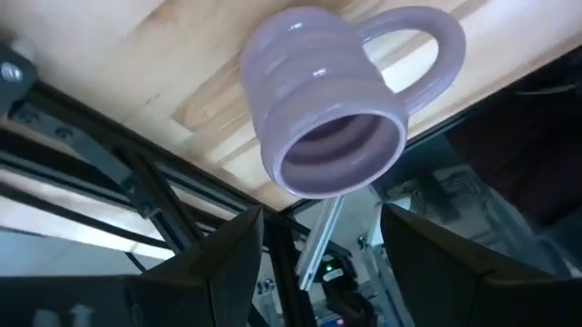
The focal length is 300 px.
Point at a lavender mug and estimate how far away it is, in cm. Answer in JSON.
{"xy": [330, 114], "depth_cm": 13.6}
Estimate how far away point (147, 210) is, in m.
0.230
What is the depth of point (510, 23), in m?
0.281
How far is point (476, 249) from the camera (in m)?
0.069
